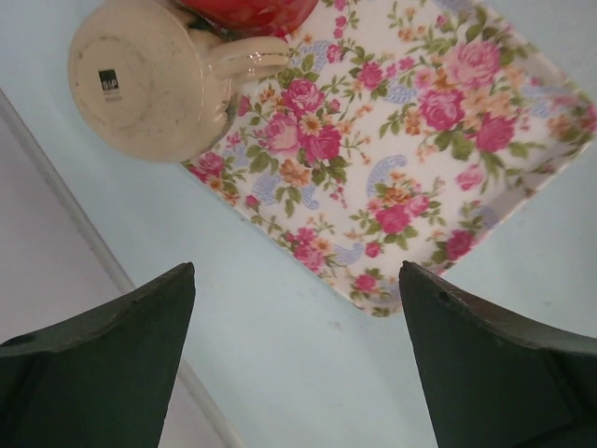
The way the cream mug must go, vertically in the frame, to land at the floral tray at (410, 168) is down.
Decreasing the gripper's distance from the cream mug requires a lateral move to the left.
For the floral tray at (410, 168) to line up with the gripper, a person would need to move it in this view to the left.
